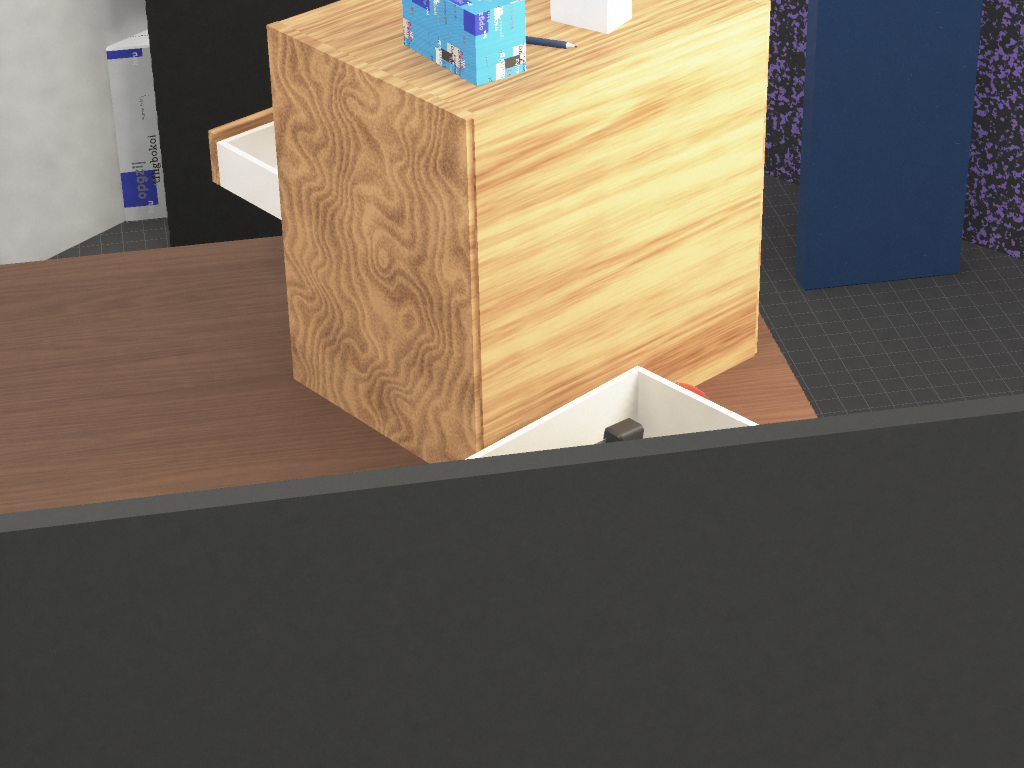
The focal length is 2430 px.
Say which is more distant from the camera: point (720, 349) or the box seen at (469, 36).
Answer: point (720, 349)
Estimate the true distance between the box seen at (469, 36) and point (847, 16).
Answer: 227 centimetres
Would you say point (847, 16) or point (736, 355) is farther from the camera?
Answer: point (847, 16)
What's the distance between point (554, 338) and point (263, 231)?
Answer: 254 centimetres
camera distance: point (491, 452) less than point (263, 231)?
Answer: yes
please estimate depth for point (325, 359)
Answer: 266 centimetres
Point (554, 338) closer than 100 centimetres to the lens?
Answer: no
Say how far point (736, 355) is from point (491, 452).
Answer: 46 centimetres
